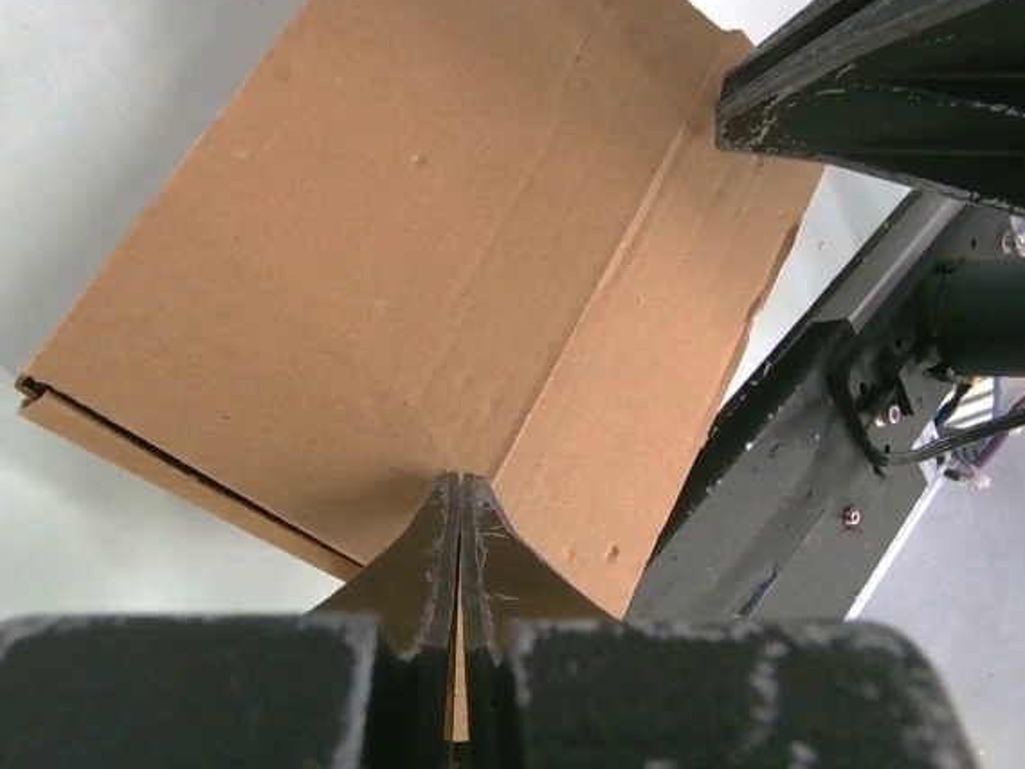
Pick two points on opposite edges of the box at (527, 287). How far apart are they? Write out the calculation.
Actual size ≈ 14.1 cm
Edges: (212, 126), (722, 387)
Size in the image = √((722 - 212)² + (387 - 126)²) = 573 px
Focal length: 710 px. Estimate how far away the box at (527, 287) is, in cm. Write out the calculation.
Distance = focal length · actual size / size in the image = 710 · 14.1 / 573 = 17.5 cm
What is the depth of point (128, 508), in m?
0.187
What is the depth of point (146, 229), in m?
0.138
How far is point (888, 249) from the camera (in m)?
0.373
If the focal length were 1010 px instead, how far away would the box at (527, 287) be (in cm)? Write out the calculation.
Distance = focal length · actual size / size in the image = 1010 · 14.1 / 573 = 24.9 cm
